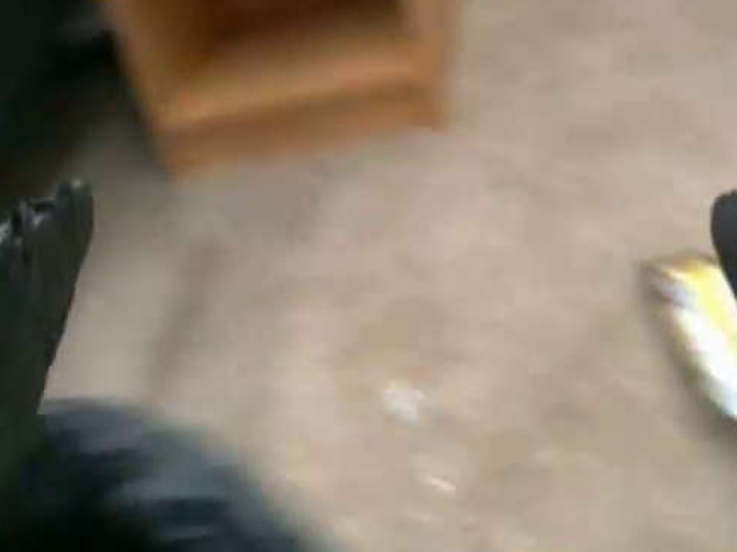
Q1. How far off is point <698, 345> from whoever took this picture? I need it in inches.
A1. Around 23.9 in.

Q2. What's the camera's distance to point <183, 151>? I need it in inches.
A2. 41.1 in, roughly.

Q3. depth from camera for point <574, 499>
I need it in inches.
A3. Around 22.9 in.

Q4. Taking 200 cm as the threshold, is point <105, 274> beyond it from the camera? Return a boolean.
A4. false

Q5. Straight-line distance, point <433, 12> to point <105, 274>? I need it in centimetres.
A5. That's roughly 50.8 cm.

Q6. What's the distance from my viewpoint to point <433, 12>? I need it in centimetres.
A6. Its depth is about 97.2 cm.

